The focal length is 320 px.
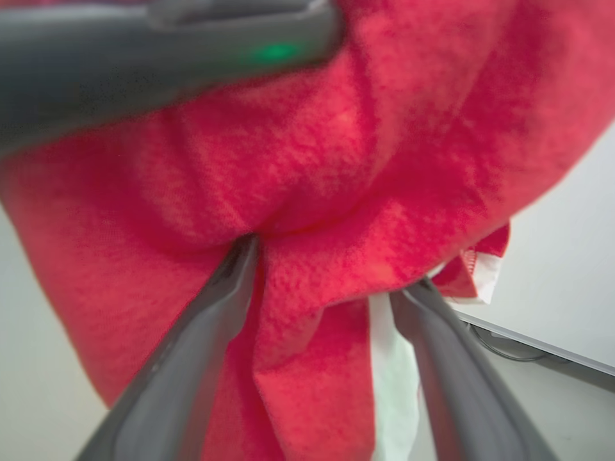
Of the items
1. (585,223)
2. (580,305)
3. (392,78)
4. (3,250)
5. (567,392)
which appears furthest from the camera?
(3,250)

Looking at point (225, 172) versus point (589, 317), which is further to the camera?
point (589, 317)

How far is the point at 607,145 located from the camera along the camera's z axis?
384 millimetres

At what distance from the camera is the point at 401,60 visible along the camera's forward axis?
0.214ft

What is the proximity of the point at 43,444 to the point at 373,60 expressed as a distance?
742 mm

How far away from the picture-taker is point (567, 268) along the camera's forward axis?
478mm

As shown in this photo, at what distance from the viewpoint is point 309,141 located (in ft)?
0.241

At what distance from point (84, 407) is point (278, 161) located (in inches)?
27.99

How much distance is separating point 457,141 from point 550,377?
0.741 metres

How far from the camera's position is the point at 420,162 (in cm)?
7.7

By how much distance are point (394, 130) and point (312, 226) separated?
0.035 metres

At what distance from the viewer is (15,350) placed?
673 millimetres

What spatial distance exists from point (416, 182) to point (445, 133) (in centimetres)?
1.4

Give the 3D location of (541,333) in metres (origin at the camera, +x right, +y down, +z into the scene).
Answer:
(0.433, 0.192, 0.550)

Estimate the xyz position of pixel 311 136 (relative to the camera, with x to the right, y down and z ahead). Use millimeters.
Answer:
(1, -22, 73)

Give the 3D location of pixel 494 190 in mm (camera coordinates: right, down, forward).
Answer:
(45, -10, 73)

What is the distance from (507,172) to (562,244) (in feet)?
1.752

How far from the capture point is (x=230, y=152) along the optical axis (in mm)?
77

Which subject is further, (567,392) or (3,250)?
(3,250)

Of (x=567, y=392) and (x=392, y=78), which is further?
(x=567, y=392)

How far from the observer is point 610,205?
410mm

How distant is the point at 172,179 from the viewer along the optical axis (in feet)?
0.266

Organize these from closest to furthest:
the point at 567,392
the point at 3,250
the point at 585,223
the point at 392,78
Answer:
the point at 392,78
the point at 585,223
the point at 567,392
the point at 3,250
